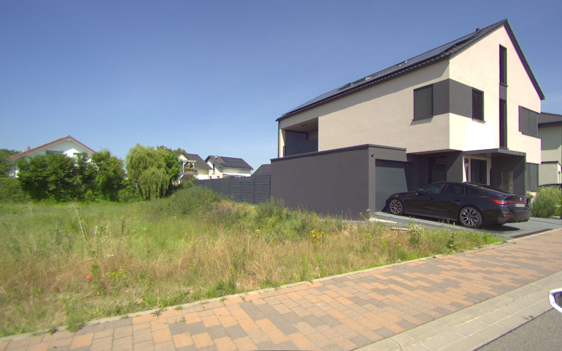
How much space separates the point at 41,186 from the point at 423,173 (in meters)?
35.8

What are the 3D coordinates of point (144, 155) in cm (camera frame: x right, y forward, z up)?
(-1649, 3432, 253)

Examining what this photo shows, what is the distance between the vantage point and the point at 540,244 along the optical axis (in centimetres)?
688

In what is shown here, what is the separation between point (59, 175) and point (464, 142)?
36310mm

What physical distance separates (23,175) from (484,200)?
3777 cm

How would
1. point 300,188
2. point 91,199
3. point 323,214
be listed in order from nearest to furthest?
point 323,214 → point 300,188 → point 91,199

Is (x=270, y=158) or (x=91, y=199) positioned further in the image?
(x=91, y=199)

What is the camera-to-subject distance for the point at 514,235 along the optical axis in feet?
26.5

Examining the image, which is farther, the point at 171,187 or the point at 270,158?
the point at 171,187

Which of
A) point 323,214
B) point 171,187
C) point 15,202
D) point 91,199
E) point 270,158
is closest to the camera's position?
point 323,214

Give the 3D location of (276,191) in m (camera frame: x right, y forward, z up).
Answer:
(-0.40, 18.15, -0.82)

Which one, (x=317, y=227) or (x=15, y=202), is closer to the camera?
(x=317, y=227)

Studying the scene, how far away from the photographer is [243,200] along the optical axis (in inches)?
865

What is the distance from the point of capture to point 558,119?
70.3 feet

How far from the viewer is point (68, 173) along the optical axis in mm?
31618

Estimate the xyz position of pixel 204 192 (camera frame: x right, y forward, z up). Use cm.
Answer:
(-715, 2624, -129)

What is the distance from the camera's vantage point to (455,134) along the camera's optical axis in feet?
39.6

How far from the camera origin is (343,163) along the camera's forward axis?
13122 millimetres

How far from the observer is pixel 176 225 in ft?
56.8

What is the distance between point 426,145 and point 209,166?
54.0 metres

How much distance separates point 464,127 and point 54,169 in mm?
36317

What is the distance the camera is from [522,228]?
906cm

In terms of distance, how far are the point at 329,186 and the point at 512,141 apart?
33.3 ft
